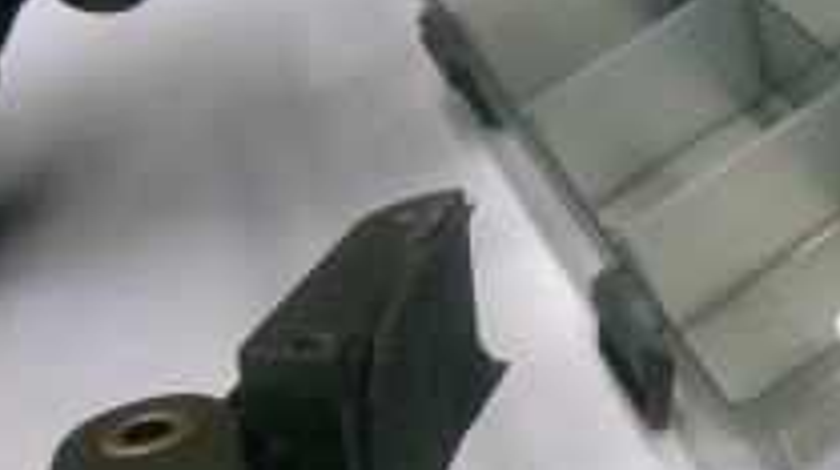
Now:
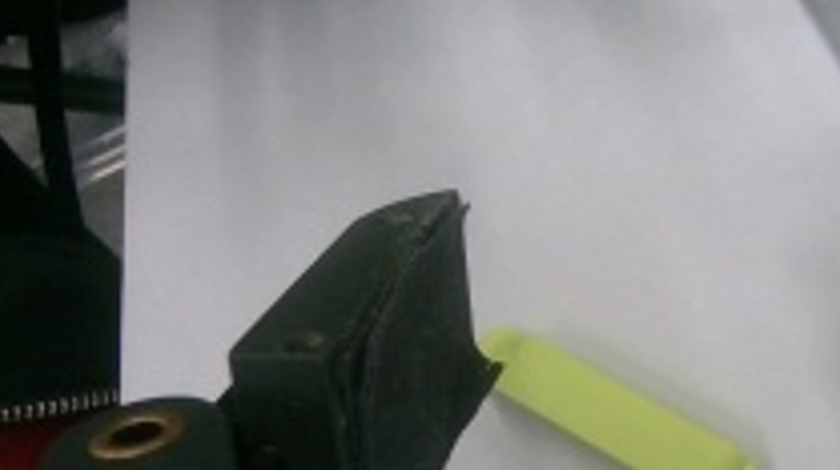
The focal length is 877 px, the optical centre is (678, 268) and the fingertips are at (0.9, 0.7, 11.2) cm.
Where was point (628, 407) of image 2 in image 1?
out of view
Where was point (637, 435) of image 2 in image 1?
out of view
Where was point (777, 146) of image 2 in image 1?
[517, 362]
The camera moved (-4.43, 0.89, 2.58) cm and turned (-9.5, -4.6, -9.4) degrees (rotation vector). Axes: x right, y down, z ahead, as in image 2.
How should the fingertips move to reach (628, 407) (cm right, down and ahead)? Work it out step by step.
Same point in image 1: out of view, so can't triangulate
Estimated depth ≈ 16.5 cm
Right of the camera = (x − centre x) × depth / focal length = (628 − 678) × 16.5 / 877 = -0.9 cm
Down from the camera = (y − centre y) × depth / focal length = (407 − 268) × 16.5 / 877 = 2.6 cm
From the fingertips = (right, down, depth) − fingertips = (-0.9, 2.6, 16.5) − (0.9, 0.7, 11.2) = (-1.8, 1.9, 5.3) cm
Between the fingers? no
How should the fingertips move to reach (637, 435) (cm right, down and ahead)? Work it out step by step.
Same point in image 1: out of view, so can't triangulate
Estimated depth ≈ 16.2 cm
Right of the camera = (x − centre x) × depth / focal length = (637 − 678) × 16.2 / 877 = -0.8 cm
Down from the camera = (y − centre y) × depth / focal length = (435 − 268) × 16.2 / 877 = 3.1 cm
From the fingertips = (right, down, depth) − fingertips = (-0.8, 3.1, 16.2) − (0.9, 0.7, 11.2) = (-1.7, 2.4, 5.0) cm
Between the fingers? no
